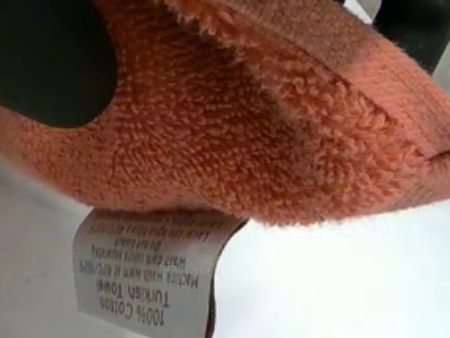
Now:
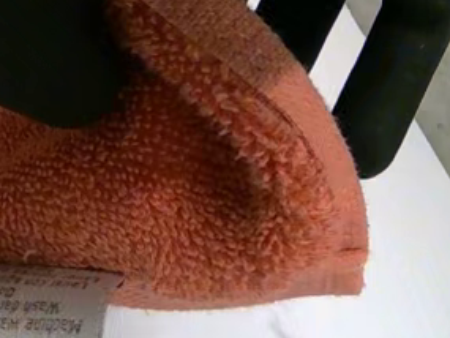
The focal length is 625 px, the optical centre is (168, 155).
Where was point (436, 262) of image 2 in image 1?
out of view
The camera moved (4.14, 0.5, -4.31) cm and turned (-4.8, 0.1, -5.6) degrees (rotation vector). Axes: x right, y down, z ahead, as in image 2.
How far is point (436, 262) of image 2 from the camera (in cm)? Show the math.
Match in image 1: out of view, so can't triangulate
Depth ≈ 54.3 cm
